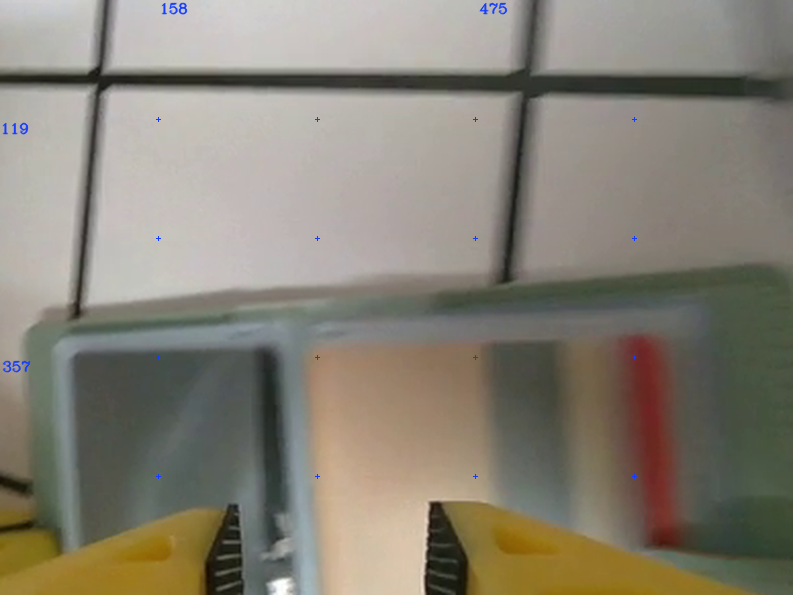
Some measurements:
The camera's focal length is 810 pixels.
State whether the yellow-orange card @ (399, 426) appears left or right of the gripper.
Right
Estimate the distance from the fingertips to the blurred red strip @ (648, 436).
Approx. 6.7 centimetres
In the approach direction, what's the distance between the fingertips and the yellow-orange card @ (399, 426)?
Approx. 5.4 centimetres
